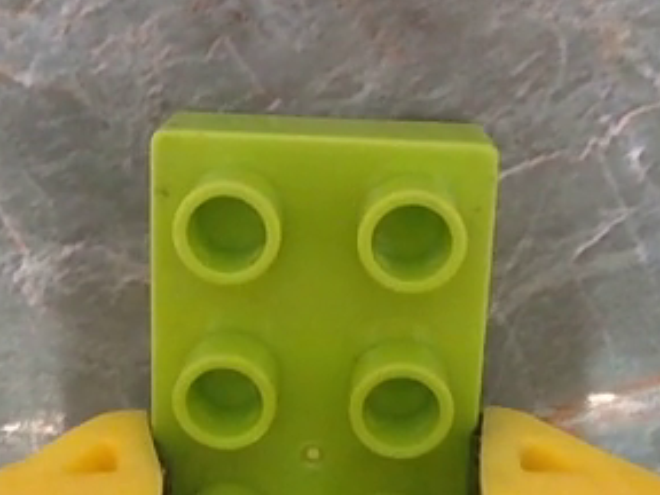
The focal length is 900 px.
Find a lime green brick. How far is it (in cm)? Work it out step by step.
Location: (321, 248)
Opposite edges: (152, 397), (480, 408)
Size in the image = sqrt((480 - 152)^2 + (408 - 397)^2) = 328 px
Physical size: about 3.1 cm
Depth = focal length * physical size / size in the image = 900 * 3.1 / 328 = 8.5 cm
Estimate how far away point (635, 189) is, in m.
0.092
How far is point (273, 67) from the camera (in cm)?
9.0
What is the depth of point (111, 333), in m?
0.095
